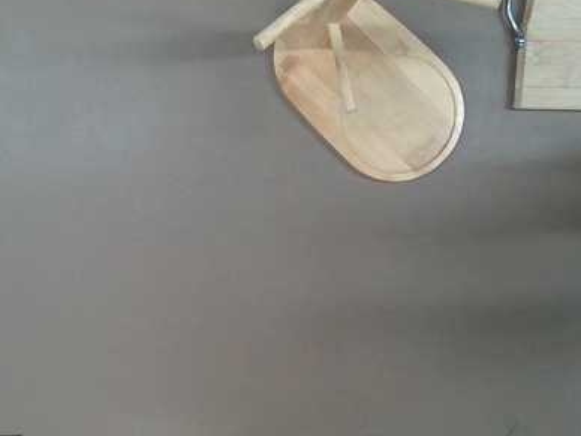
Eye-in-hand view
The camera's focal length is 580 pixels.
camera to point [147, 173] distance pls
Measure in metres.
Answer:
0.609 metres from the camera.
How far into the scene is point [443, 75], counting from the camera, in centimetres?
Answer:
That's 61.9 centimetres.
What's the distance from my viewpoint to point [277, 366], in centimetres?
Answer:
The depth is 64.4 centimetres.
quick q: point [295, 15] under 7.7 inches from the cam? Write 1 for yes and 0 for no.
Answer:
0
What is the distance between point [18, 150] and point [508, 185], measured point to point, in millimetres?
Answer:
522 millimetres or so.
